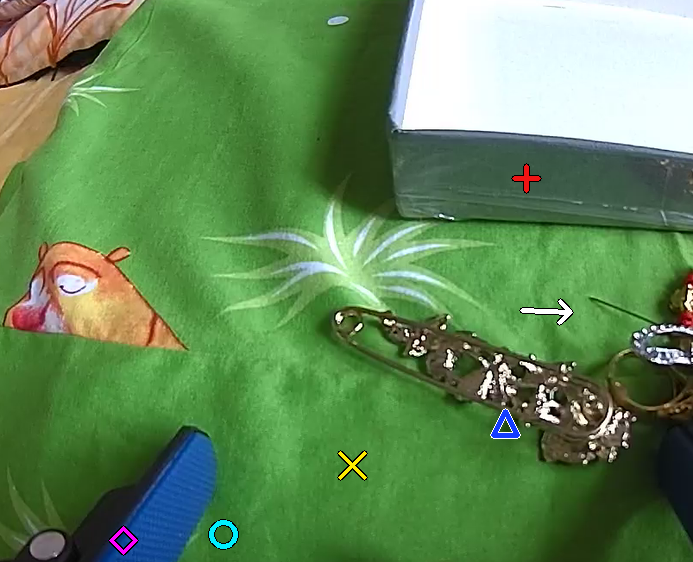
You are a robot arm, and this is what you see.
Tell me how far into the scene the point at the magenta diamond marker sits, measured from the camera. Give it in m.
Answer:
0.076 m
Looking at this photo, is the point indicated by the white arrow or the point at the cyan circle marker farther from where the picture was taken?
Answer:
the point indicated by the white arrow
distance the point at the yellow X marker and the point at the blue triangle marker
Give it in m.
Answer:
0.036 m
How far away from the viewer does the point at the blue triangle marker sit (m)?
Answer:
0.113 m
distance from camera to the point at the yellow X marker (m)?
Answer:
0.113 m
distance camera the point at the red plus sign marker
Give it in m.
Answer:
0.132 m
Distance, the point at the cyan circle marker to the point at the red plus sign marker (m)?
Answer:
0.115 m
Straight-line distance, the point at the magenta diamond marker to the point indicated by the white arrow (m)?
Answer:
0.115 m
